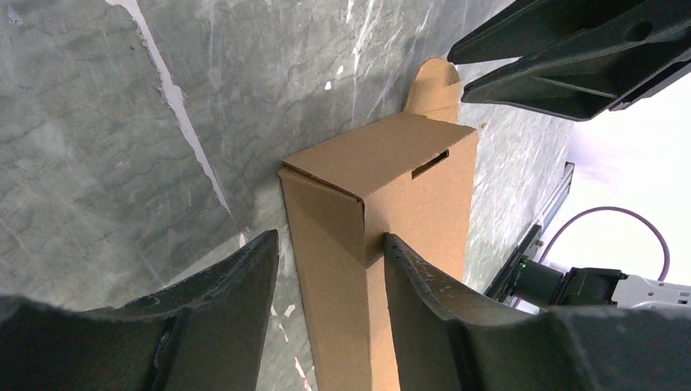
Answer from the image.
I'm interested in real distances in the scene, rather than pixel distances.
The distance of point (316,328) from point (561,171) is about 24 inches.
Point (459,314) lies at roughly 3 inches from the camera.
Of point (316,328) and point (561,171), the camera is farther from point (561,171).
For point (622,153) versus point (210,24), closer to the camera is point (210,24).
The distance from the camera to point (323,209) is 6 inches.
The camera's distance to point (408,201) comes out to 6 inches.
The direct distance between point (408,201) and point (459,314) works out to 4 inches.
